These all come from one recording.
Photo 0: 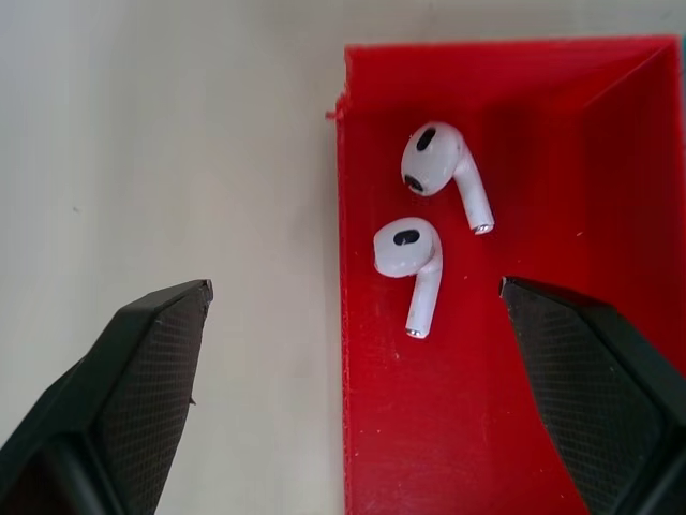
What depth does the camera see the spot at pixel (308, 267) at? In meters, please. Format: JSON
{"estimate_m": 0.147}
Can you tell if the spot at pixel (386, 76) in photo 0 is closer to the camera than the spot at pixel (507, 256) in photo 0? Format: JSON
{"estimate": true}
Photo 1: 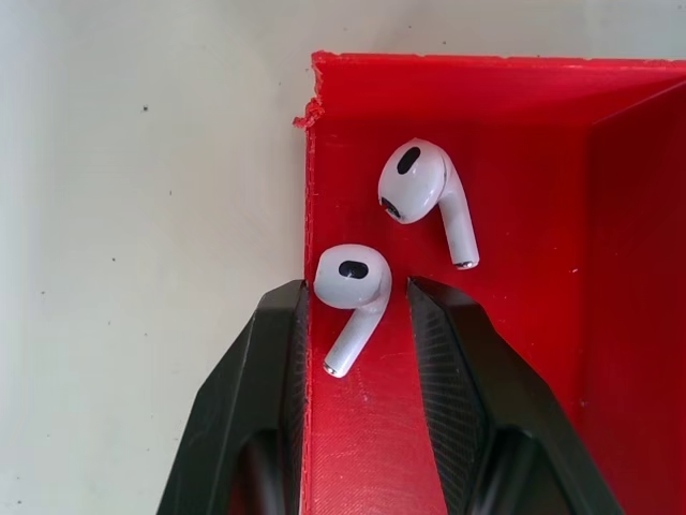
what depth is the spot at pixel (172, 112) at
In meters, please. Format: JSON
{"estimate_m": 0.119}
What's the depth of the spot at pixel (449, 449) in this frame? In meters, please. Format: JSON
{"estimate_m": 0.072}
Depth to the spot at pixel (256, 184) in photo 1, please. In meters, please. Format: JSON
{"estimate_m": 0.120}
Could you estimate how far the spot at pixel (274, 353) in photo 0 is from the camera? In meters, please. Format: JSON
{"estimate_m": 0.147}
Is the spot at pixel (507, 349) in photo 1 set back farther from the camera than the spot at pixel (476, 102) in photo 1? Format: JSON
{"estimate": false}
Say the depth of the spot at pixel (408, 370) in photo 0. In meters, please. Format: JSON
{"estimate_m": 0.144}
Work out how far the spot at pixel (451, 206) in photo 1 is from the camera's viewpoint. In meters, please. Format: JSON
{"estimate_m": 0.104}
